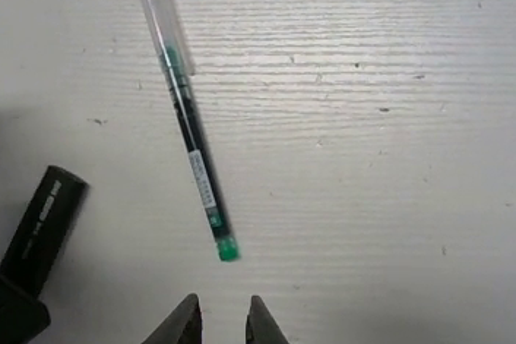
fingertip-to-thin green pen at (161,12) distance: 200 mm.
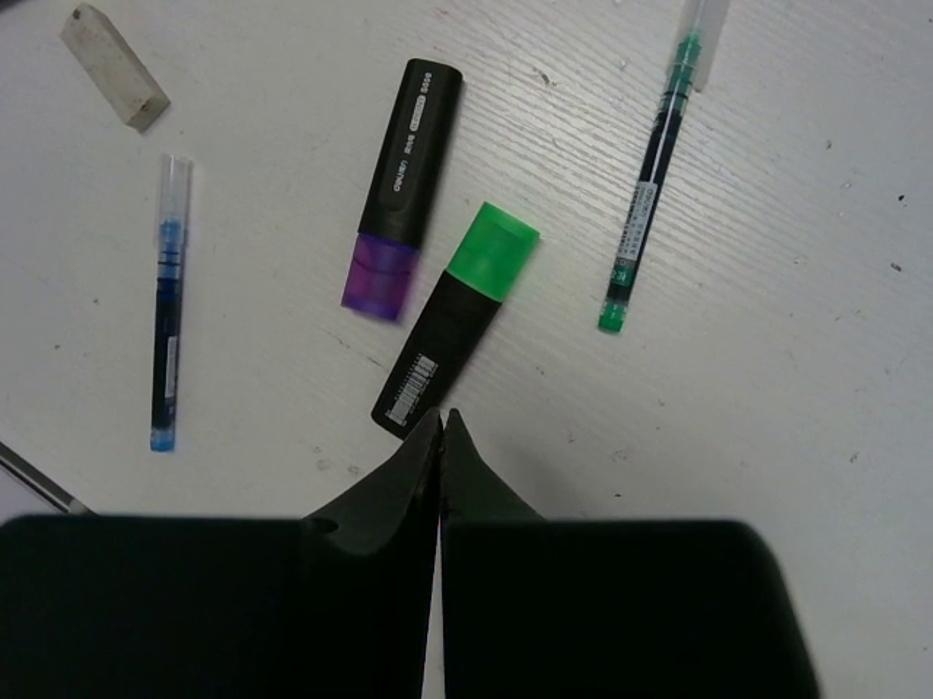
fingertip-to-purple-capped highlighter at (394,224) distance: 111 mm.
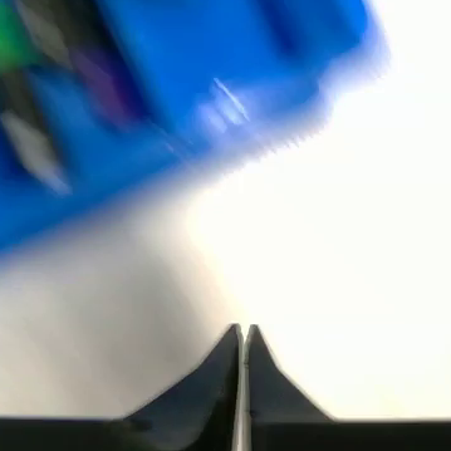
fingertip-to-blue tray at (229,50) distance: 177 mm.
